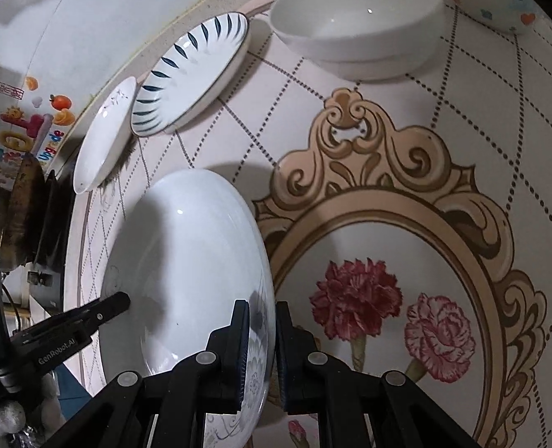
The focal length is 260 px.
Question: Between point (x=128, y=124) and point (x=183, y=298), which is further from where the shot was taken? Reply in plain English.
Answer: point (x=128, y=124)

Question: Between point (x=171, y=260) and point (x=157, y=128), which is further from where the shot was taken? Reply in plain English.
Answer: point (x=157, y=128)

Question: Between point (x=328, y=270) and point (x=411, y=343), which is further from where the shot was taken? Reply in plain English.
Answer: point (x=328, y=270)

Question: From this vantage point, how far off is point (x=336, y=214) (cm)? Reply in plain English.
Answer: It's roughly 14.0 cm from the lens.

